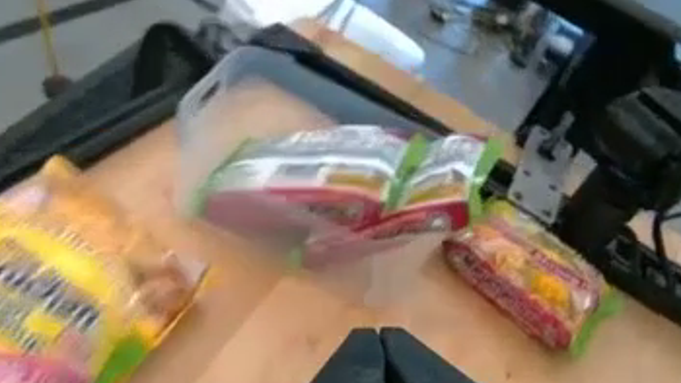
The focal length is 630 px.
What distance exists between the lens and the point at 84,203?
1.225 feet

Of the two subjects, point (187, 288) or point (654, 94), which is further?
point (654, 94)

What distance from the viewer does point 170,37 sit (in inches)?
22.62

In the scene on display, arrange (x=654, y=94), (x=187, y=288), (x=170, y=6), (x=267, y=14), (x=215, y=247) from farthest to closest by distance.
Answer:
(x=170, y=6) → (x=267, y=14) → (x=654, y=94) → (x=215, y=247) → (x=187, y=288)

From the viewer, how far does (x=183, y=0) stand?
2611mm

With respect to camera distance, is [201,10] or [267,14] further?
[201,10]

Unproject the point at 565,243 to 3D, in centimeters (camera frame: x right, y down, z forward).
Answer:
(21.4, 5.1, 60.5)

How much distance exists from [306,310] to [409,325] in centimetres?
8.0

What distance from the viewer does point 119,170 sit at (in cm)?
46.4

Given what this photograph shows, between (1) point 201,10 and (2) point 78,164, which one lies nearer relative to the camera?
(2) point 78,164

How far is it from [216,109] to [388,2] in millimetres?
3073

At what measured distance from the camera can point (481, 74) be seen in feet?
10.55

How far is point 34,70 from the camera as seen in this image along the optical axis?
6.217 ft

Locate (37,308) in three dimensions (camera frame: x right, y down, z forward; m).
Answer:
(-0.144, 0.055, 0.291)

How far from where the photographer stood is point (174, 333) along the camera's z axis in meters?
0.37

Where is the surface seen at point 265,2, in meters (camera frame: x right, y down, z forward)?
(-0.162, -0.400, 1.391)

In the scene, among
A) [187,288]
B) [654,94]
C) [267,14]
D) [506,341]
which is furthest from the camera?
[267,14]

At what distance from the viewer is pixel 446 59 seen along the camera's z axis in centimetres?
320.1

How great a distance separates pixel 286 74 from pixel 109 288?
0.35 m

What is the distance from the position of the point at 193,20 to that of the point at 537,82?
6.057ft

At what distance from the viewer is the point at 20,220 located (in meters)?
0.35

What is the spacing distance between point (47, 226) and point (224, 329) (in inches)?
4.74

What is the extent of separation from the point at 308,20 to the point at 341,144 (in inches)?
14.76
